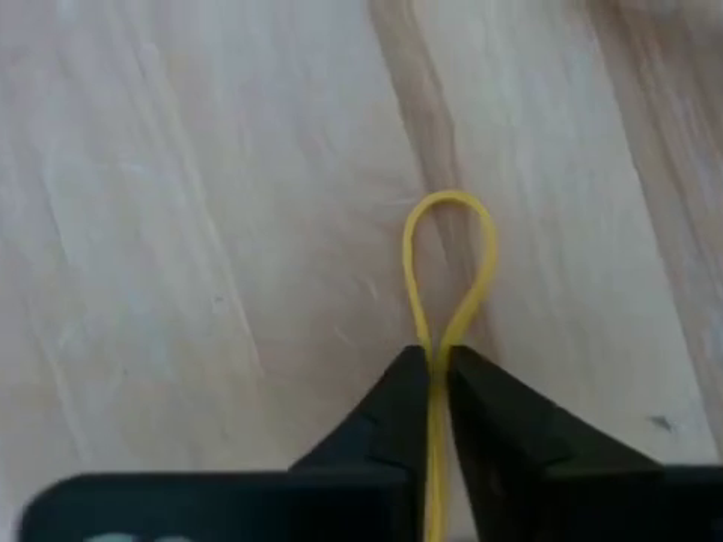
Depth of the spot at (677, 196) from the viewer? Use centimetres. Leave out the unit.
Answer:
9.4
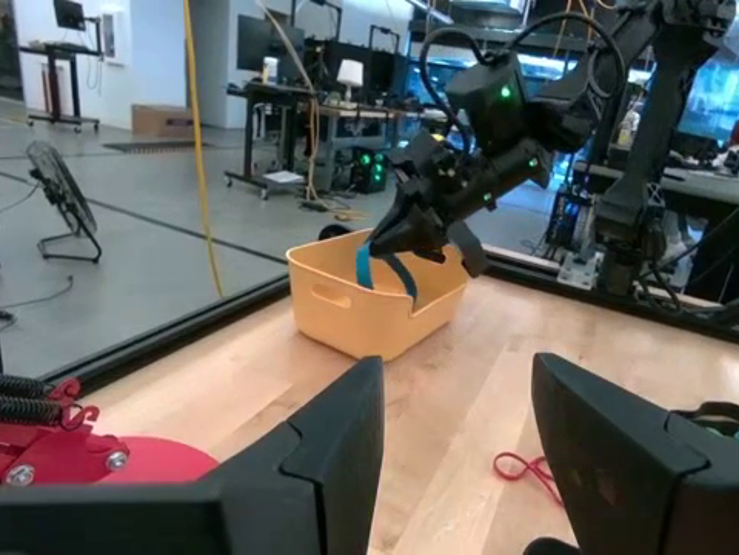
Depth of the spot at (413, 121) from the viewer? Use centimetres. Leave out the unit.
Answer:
499.2
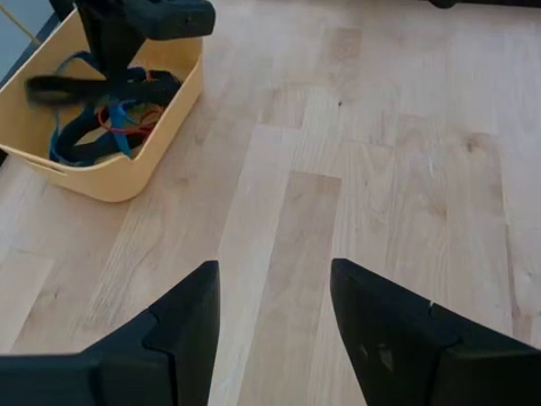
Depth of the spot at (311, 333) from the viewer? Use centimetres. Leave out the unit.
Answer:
27.7
